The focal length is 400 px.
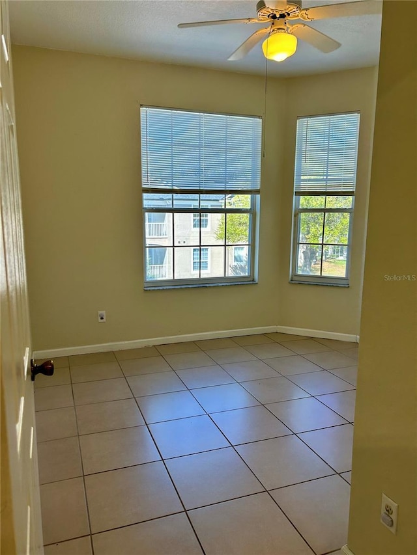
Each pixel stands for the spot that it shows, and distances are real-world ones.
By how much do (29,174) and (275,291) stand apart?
276 cm

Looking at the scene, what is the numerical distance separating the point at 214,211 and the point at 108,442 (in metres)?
2.53

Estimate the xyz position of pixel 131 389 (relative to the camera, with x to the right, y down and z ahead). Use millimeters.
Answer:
(-604, 876, 3096)

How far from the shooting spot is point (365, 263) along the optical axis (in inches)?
55.5

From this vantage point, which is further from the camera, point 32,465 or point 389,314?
point 389,314

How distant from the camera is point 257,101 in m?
4.07

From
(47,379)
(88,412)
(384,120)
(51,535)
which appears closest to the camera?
(384,120)

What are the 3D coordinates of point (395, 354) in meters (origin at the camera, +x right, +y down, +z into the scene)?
(0.62, 0.26, 1.31)

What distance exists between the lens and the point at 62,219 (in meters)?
3.57

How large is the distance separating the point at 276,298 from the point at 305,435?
2172 mm

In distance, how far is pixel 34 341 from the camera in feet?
11.9

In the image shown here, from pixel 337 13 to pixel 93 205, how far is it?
7.99ft

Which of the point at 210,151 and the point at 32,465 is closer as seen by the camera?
the point at 32,465

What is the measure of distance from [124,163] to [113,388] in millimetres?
2028

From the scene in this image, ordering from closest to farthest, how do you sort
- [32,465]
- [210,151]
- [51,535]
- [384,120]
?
[32,465] < [384,120] < [51,535] < [210,151]

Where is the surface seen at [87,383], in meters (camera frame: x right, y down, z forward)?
(-0.97, 0.85, 3.19)

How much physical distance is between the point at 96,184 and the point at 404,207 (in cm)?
297

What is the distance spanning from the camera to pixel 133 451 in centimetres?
230

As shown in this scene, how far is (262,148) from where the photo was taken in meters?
4.17

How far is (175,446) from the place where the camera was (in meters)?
2.36

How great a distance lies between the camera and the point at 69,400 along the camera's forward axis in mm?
2902

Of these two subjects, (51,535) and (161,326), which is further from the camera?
(161,326)

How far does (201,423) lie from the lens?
2609 millimetres
